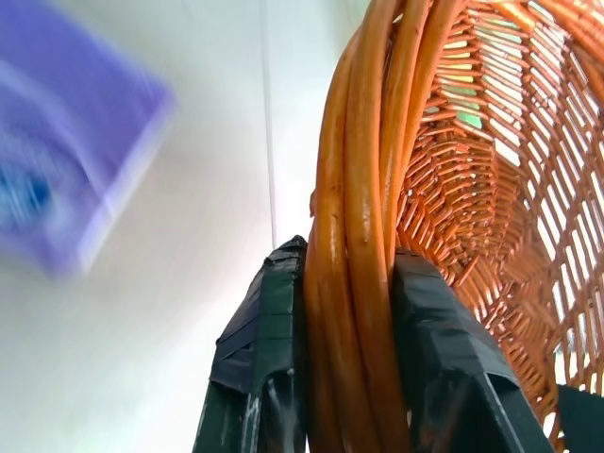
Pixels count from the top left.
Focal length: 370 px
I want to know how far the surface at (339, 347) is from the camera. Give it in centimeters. Looks like 6.8 cm.
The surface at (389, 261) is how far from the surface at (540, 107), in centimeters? Roughly 16.6 cm in a straight line.
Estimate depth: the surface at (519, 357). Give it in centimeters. It's 18.9 cm away.
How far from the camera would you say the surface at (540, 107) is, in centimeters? The surface at (540, 107) sits about 18.4 cm away.
